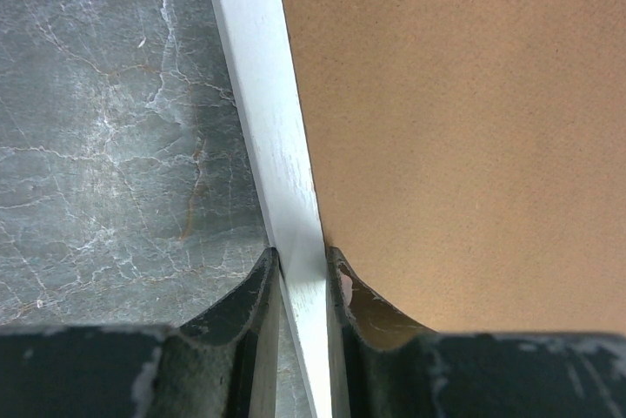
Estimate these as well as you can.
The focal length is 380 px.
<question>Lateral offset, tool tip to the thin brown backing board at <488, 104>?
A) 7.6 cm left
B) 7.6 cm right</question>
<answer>B) 7.6 cm right</answer>
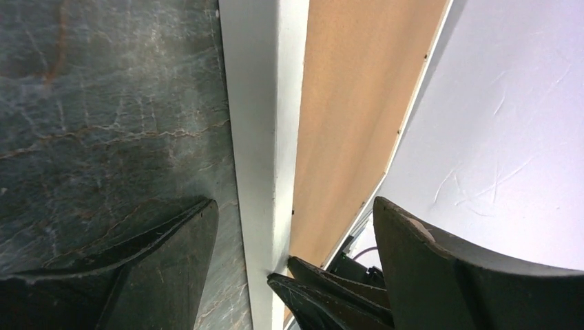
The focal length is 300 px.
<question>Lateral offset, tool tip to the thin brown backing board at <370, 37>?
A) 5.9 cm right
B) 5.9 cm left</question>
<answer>A) 5.9 cm right</answer>
